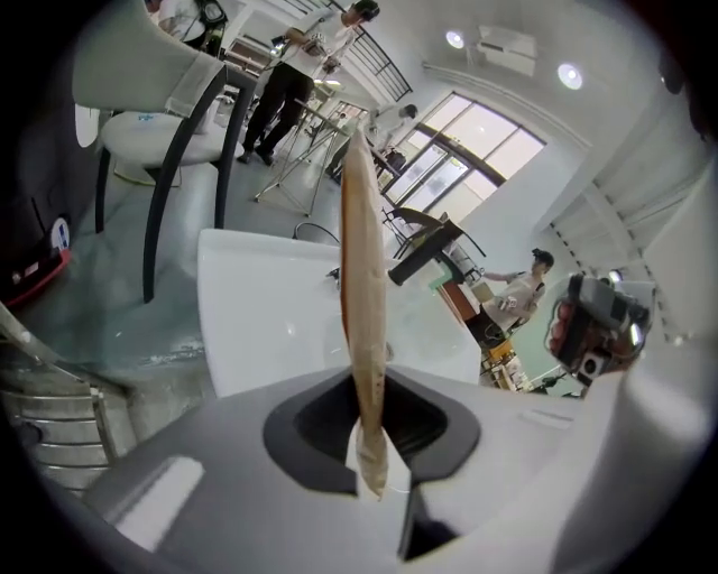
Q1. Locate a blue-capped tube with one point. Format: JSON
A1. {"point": null}

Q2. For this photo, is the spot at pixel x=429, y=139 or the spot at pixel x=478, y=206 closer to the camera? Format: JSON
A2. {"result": "spot at pixel x=478, y=206"}

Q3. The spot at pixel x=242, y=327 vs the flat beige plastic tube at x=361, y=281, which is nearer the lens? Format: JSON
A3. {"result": "flat beige plastic tube at x=361, y=281"}

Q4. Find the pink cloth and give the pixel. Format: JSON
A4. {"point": null}

